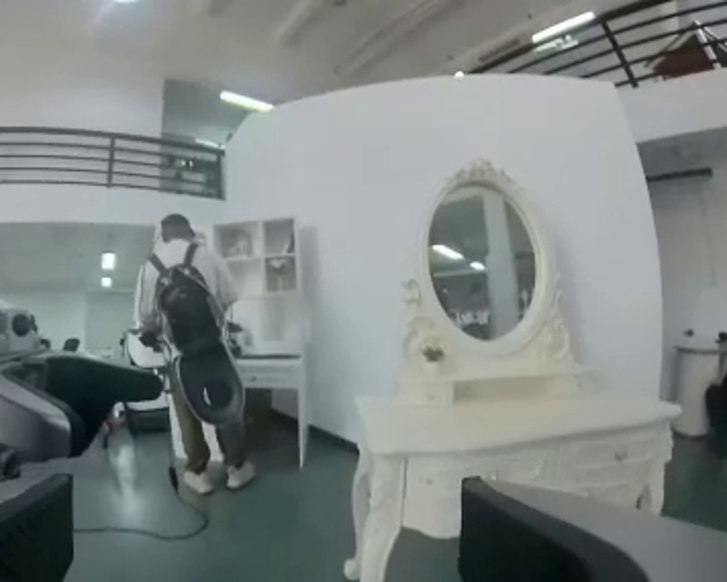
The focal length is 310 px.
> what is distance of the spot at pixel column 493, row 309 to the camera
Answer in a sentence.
It's roughly 1.28 m from the lens.
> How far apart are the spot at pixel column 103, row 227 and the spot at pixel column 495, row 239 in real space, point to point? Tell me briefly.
Roughly 3.79 m.
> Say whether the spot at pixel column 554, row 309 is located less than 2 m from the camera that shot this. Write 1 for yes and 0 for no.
1
